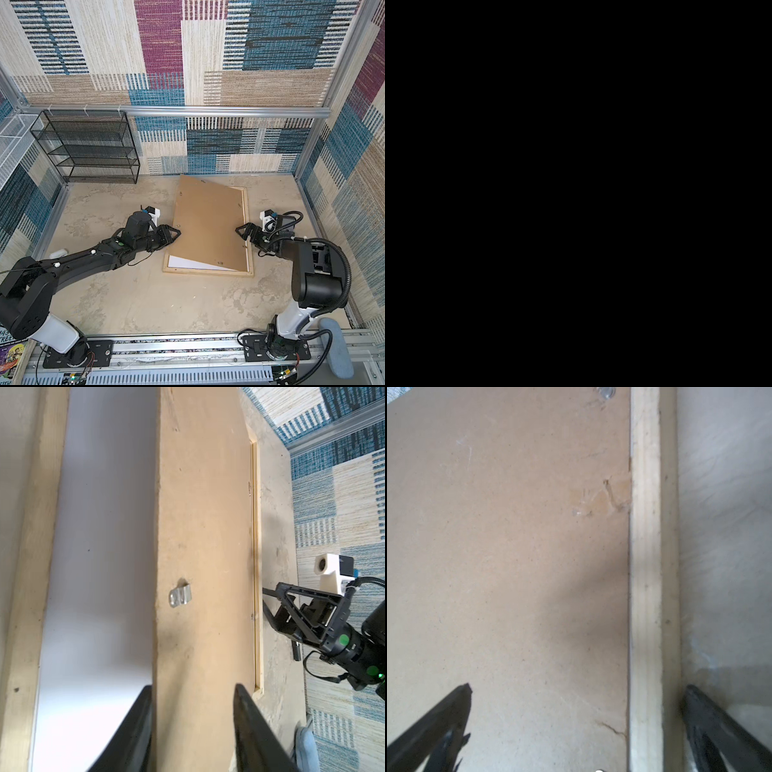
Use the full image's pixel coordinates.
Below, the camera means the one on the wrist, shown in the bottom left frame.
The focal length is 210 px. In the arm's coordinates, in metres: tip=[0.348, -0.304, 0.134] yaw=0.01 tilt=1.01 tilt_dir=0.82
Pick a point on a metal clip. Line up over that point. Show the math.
Metal clip: pixel (180, 597)
Spot straight below the gripper: (180, 693)
Offset right in the image ≈ 0.000 m
Offset up in the image ≈ 0.041 m
Image right, in the arm's axes = (cos(yaw), sin(yaw)) = (cos(0.01), sin(0.01)) = (1.000, 0.010)
Image up, in the arm's axes = (-sin(yaw), cos(yaw)) = (-0.010, 1.000)
Move = offset right · image right + offset up · image up = 0.000 · (1.000, 0.010) + 0.041 · (-0.010, 1.000) = (0.000, 0.041) m
New position = tip + move = (0.348, -0.304) + (0.000, 0.041) = (0.348, -0.263) m
Distance to move = √(0.000² + 0.041²) = 0.041 m
Lined up already (within 0.02 m)? 0.041 ≥ 0.02, so no
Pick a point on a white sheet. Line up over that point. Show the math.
White sheet: pixel (101, 554)
Spot straight below the gripper: (180, 693)
Offset right in the image ≈ 0.007 m (as if seen from straight overhead; perspective puts the point's pixel left of the landing spot)
Offset up in the image ≈ 0.083 m
Image right, in the arm's axes = (cos(yaw), sin(yaw)) = (cos(0.01), sin(0.01)) = (1.000, 0.010)
Image up, in the arm's axes = (-sin(yaw), cos(yaw)) = (-0.010, 1.000)
Move = offset right · image right + offset up · image up = 0.007 · (1.000, 0.010) + 0.083 · (-0.010, 1.000) = (0.006, 0.083) m
New position = tip + move = (0.348, -0.304) + (0.006, 0.083) = (0.354, -0.221) m
Distance to move = √(0.006² + 0.083²) = 0.083 m
Lined up already (within 0.02 m)? 0.083 ≥ 0.02, so no
